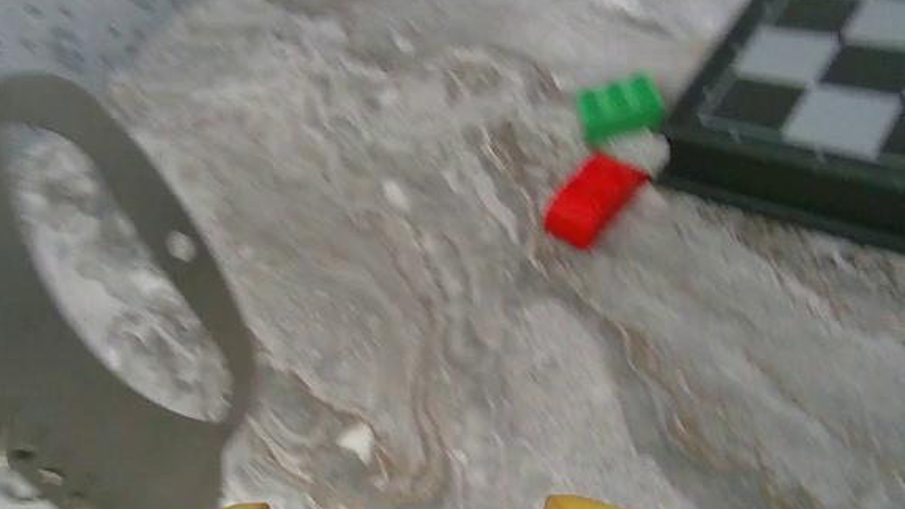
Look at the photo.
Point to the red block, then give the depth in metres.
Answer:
(596, 201), 0.347 m
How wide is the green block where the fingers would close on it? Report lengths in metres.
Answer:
Around 0.049 m.
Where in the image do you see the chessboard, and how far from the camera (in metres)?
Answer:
(826, 89), 0.315 m
